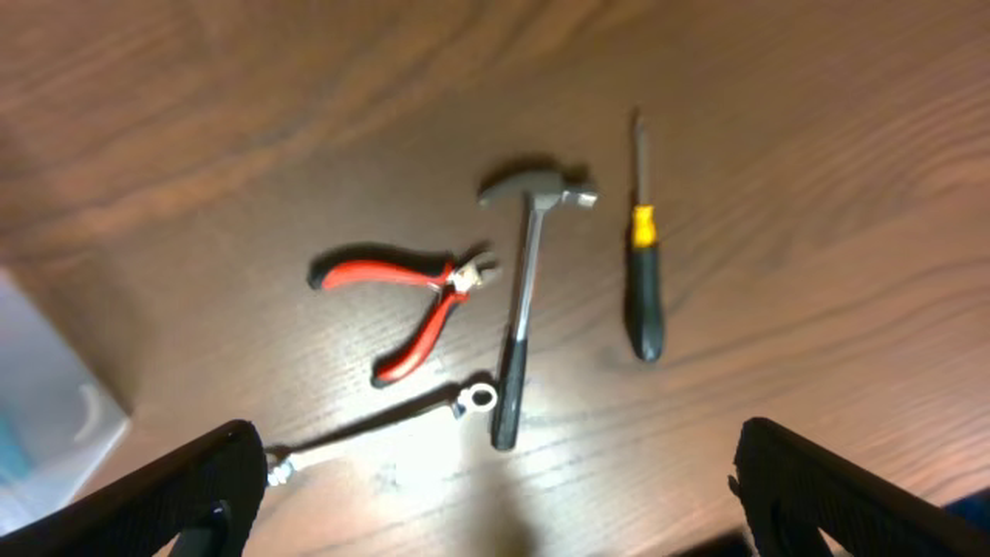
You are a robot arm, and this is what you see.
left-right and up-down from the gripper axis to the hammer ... right: 3 cm, then up: 0 cm
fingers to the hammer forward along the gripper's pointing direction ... 20 cm
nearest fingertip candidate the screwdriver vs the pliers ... the pliers
